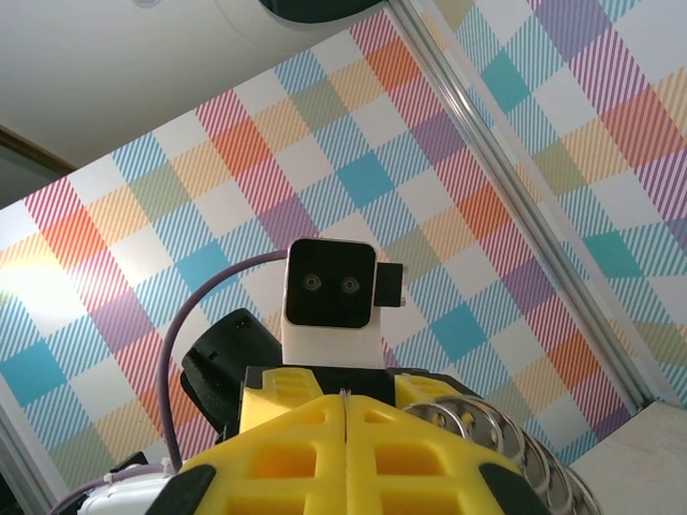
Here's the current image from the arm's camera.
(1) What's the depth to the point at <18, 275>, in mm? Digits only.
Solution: 749
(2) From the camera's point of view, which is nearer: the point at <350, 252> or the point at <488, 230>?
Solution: point at <350, 252>
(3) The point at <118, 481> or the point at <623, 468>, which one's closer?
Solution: point at <118, 481>
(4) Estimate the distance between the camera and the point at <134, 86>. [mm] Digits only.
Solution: 2303
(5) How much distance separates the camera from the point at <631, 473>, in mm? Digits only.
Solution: 665
